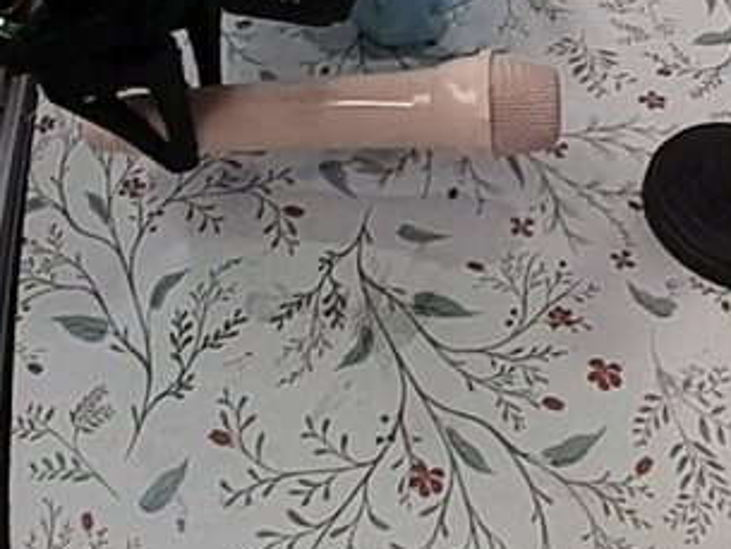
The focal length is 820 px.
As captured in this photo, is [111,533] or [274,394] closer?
[111,533]

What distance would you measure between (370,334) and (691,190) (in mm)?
183

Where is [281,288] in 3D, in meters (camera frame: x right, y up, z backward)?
(-0.041, -0.007, -0.400)

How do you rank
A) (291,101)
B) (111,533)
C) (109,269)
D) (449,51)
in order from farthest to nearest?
(449,51)
(109,269)
(291,101)
(111,533)

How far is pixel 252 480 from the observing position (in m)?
0.339

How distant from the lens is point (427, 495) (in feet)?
1.086

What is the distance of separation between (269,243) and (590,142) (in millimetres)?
190

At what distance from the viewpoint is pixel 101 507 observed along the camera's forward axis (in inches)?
13.10

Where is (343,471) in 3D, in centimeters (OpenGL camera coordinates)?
(-0.9, -8.3, -34.0)

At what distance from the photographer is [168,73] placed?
0.331 m

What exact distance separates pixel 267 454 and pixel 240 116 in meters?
0.151

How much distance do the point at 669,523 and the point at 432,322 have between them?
14.3 centimetres

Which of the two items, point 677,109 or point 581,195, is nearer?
point 581,195

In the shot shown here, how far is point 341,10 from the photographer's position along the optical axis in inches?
12.08

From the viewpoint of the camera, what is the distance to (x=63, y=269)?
41.4 centimetres

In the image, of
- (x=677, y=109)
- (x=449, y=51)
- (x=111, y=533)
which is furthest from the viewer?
(x=449, y=51)

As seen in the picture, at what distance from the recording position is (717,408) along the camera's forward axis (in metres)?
0.345

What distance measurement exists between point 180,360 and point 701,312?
9.89 inches

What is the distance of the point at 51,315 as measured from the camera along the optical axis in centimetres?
39.6

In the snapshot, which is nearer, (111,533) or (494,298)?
(111,533)

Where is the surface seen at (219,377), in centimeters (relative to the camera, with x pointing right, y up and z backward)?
(-6.7, -4.7, -37.1)

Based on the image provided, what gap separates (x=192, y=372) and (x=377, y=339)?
87mm

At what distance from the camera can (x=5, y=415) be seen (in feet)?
1.195
